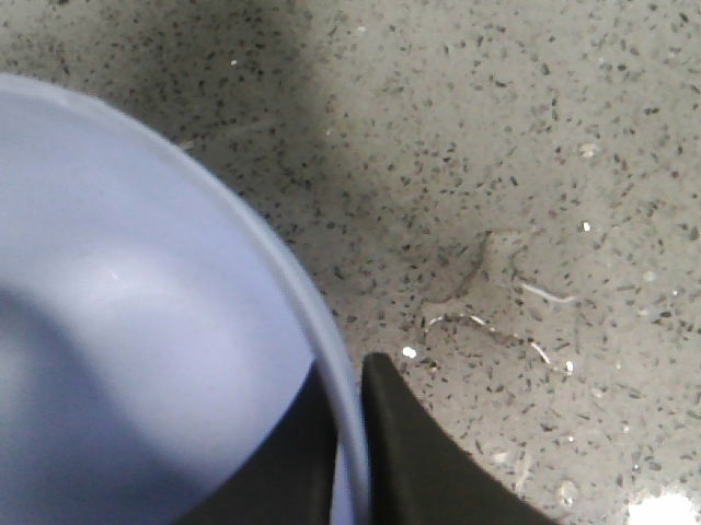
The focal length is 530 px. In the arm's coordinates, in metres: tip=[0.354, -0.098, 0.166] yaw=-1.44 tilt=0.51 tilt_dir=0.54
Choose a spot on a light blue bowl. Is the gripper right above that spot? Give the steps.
Light blue bowl: at (131, 327)
Spot straight below the gripper: (389, 370)
Error right in the picture ≈ -0.063 m
Error up in the picture ≈ 0.015 m
Picture right, in the arm's axes = (cos(yaw), sin(yaw)) = (cos(-1.44), sin(-1.44)) = (0.130, -0.991)
Picture up, in the arm's axes = (-sin(yaw), cos(yaw)) = (0.991, 0.130)
Move = error right · picture right + error up · picture up = -0.063 · (0.130, -0.991) + 0.015 · (0.991, 0.130) = (0.007, 0.064) m
New position = tip + move = (0.354, -0.098) + (0.007, 0.064) = (0.361, -0.034) m
Distance to move = √(0.007² + 0.064²) = 0.064 m
Lined up (within 0.02 m)? 0.064 ≥ 0.02, so no
